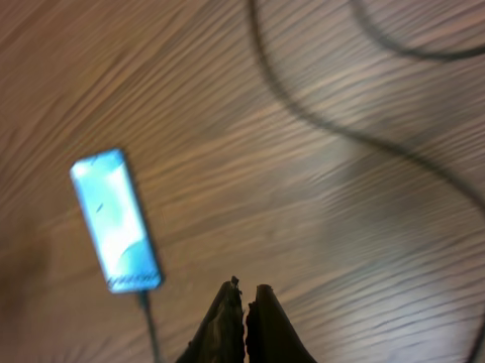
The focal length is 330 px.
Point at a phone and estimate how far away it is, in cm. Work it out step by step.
Position in the image: (101, 179)
Opposite edges: (94, 156), (137, 290)
Span in pixels = √((137 - 94)² + (290 - 156)²) = 141 px
Actual span ≈ 15.9 cm
Depth = focal length × actual span / span in pixels = 330 × 15.9 / 141 = 37.2 cm
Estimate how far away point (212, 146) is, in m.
0.320
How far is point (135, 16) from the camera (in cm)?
31.9
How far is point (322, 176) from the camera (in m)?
0.293
